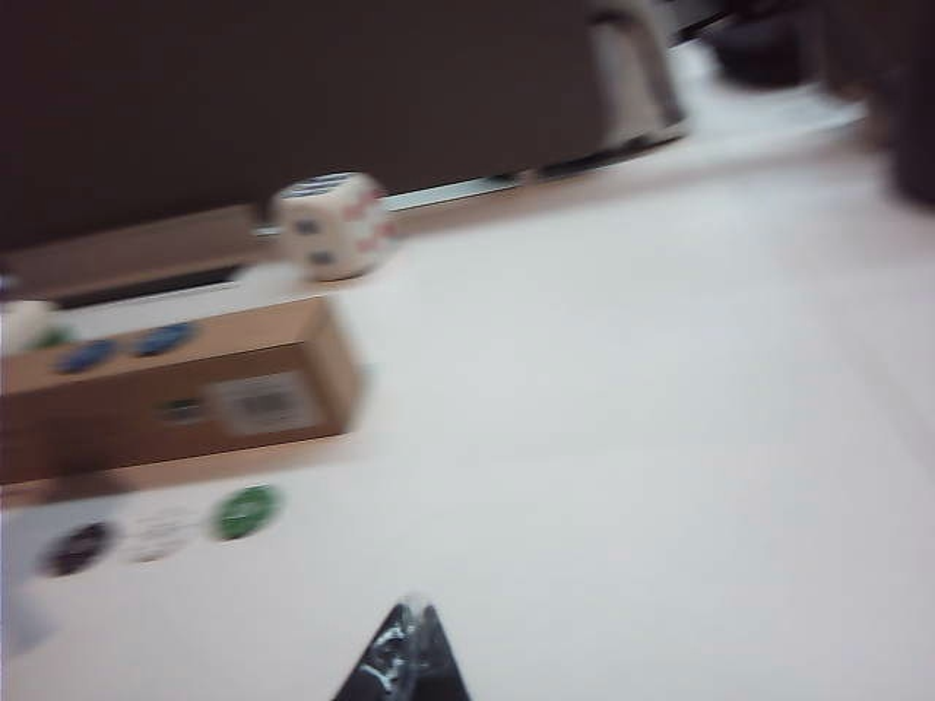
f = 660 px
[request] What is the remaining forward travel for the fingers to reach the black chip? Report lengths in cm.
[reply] About 19.6 cm
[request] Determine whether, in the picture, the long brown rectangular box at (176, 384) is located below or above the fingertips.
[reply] Above
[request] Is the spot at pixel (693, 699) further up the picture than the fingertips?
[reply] No
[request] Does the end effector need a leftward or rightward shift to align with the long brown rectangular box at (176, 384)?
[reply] Left
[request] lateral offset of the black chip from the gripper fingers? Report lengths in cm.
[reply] Left by 22.1 cm
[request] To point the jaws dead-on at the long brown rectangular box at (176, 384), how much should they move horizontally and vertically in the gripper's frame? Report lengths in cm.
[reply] Left by 17.9 cm, down by 14.9 cm
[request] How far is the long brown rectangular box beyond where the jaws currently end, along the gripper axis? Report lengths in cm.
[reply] About 26.8 cm
